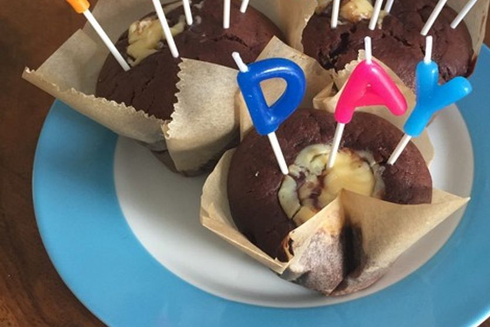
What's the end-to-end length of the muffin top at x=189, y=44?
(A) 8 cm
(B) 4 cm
(A) 8 cm
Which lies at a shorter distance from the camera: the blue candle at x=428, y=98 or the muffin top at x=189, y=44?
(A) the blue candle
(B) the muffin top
(A) the blue candle
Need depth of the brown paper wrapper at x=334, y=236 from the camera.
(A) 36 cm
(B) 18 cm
(A) 36 cm
